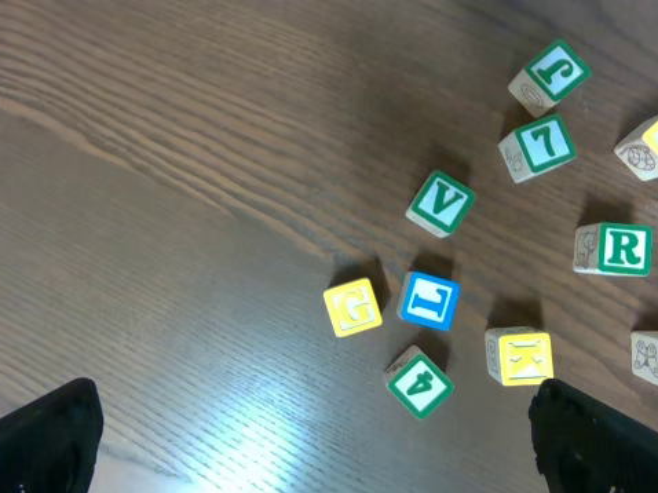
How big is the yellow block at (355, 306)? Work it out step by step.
Physical size: about 3.0 cm
Edges: (329, 315), (376, 300)
Size in the image = sqrt((376 - 329)^2 + (315 - 300)^2) = 49 px
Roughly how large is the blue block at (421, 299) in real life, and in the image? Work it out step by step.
Physical size: about 3.2 cm
Edges: (402, 294), (454, 308)
Size in the image = sqrt((454 - 402)^2 + (308 - 294)^2) = 54 px
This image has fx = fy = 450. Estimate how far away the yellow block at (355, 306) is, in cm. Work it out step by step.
Depth = focal length * physical size / size in the image = 450 * 3.0 / 49 = 27.6 cm
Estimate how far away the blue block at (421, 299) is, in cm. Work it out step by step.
Depth = focal length * physical size / size in the image = 450 * 3.2 / 54 = 26.7 cm
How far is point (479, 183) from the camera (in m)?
0.302
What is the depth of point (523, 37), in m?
0.304
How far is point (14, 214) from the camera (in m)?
0.331
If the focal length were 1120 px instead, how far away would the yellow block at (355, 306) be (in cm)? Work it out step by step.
Depth = focal length * physical size / size in the image = 1120 * 3.0 / 49 = 68.6 cm
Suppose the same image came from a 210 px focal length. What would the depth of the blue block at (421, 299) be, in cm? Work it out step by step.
Depth = focal length * physical size / size in the image = 210 * 3.2 / 54 = 12.4 cm
